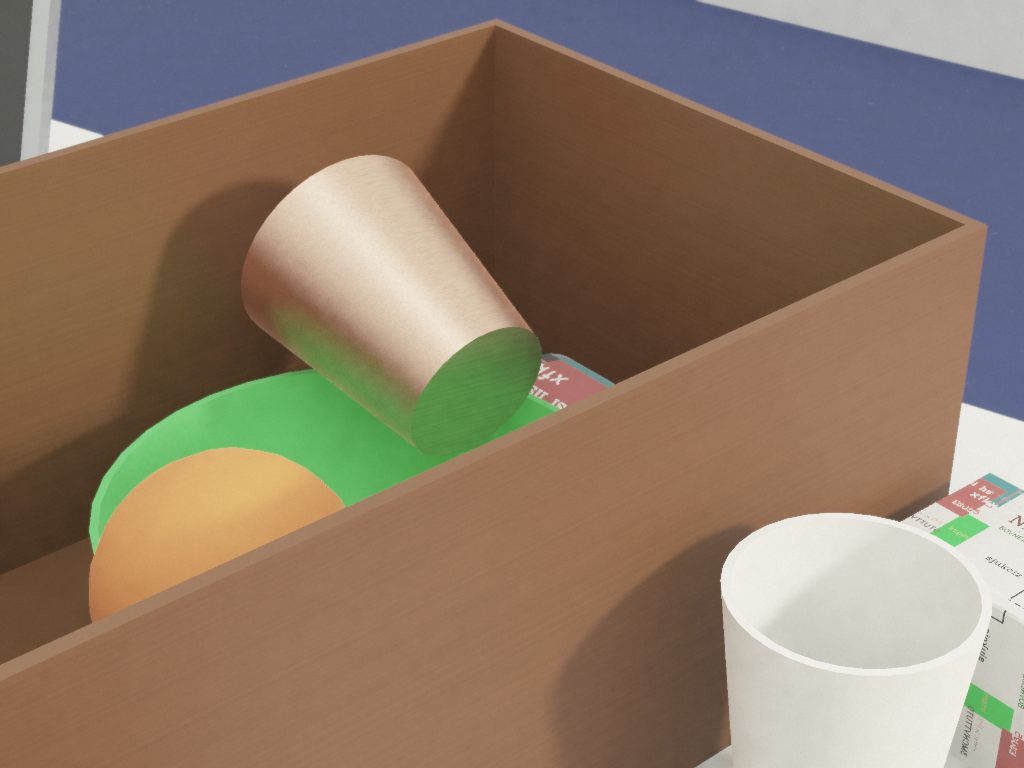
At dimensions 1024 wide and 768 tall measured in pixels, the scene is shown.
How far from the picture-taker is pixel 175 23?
3.175 m

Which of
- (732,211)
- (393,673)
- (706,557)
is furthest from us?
(732,211)

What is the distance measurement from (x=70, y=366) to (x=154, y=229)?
62 millimetres

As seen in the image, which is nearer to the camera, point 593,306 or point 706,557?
point 706,557

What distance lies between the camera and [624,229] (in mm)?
812

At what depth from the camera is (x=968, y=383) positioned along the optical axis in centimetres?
221.1

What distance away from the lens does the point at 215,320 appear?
0.795 metres

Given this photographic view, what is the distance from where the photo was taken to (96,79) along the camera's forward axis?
296.9 centimetres

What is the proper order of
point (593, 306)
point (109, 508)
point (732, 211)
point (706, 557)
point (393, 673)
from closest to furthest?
point (393, 673)
point (706, 557)
point (109, 508)
point (732, 211)
point (593, 306)

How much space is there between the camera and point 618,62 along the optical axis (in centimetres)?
303.9

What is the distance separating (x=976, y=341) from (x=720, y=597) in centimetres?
171.4

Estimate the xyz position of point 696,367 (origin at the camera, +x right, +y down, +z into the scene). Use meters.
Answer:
(0.056, -0.005, 0.592)

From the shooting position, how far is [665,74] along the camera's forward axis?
299.8 cm

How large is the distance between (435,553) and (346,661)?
0.039 m

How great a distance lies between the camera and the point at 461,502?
1.787 ft

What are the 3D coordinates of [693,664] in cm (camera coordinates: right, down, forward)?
(6.1, 9.4, 65.7)

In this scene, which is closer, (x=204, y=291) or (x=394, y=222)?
(x=394, y=222)

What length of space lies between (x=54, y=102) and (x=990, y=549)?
95.20 inches

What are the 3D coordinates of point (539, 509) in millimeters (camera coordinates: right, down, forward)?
(8, 37, 569)

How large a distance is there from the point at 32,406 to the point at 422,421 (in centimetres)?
15.7

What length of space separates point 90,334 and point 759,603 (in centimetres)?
28.9

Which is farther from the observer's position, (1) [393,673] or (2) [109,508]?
(2) [109,508]

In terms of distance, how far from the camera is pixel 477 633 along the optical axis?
0.573 metres
